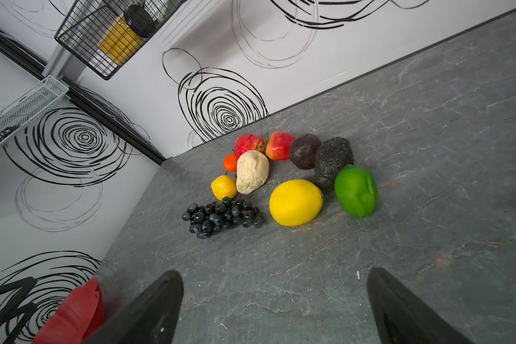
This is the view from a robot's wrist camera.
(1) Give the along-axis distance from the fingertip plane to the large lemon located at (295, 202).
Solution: About 16.8 centimeters, forward only.
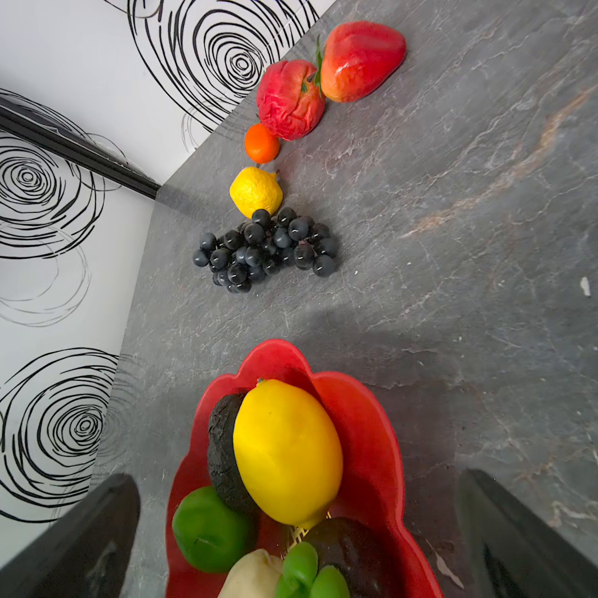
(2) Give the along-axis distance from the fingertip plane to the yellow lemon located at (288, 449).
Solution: About 8.0 centimeters, forward only.
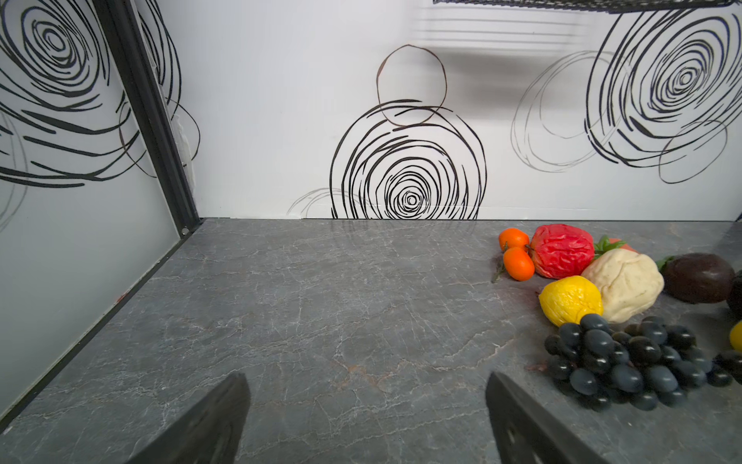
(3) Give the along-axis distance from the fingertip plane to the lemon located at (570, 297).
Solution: About 15.1 centimeters, forward only.
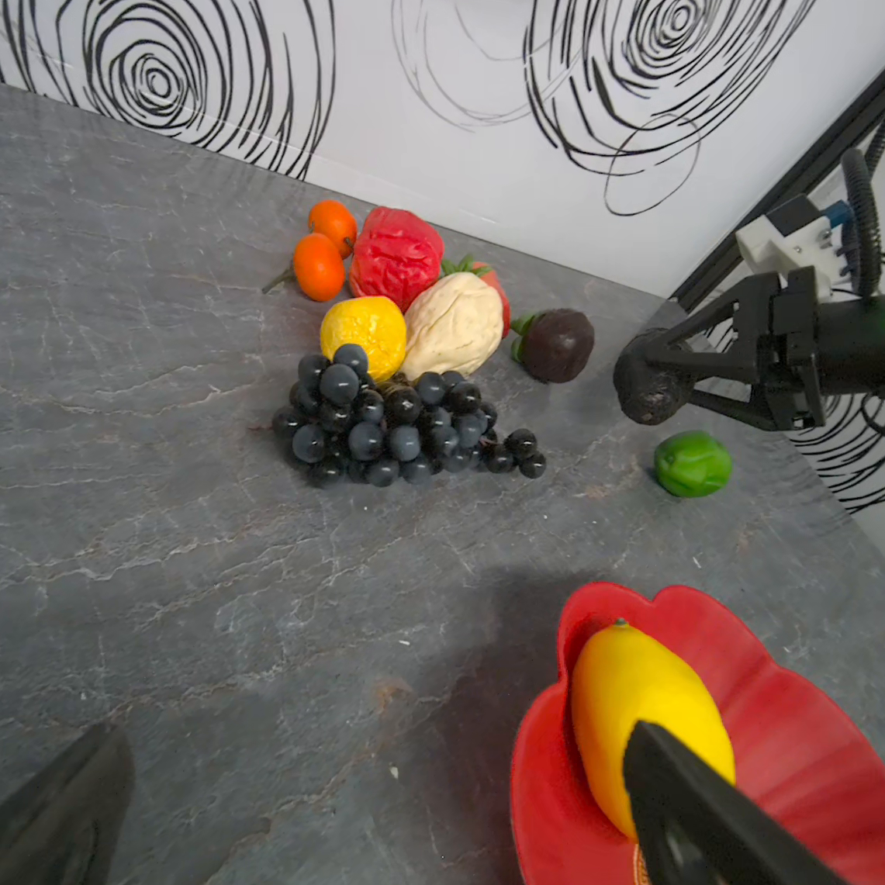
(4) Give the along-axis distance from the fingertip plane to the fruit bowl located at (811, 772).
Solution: About 11.0 centimeters, forward only.
